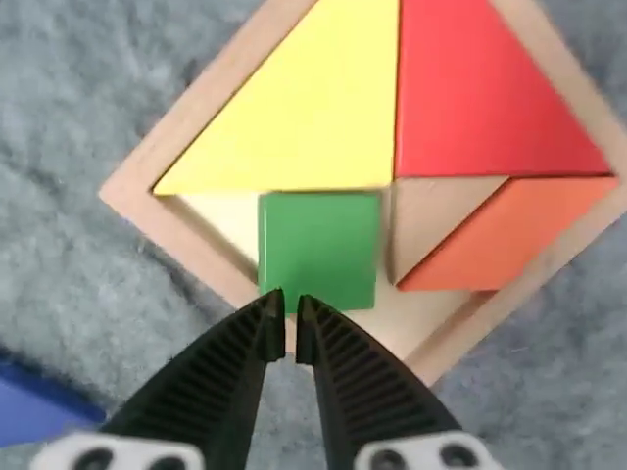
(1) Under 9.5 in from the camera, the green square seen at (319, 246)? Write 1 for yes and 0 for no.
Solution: 1
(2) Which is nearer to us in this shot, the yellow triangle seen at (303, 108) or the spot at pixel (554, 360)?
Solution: yellow triangle seen at (303, 108)
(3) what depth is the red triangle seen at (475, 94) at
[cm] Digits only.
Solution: 12.6
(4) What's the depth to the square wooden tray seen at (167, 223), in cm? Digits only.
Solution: 13.2
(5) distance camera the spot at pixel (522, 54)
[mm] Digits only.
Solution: 125
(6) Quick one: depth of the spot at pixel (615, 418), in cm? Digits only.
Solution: 17.6
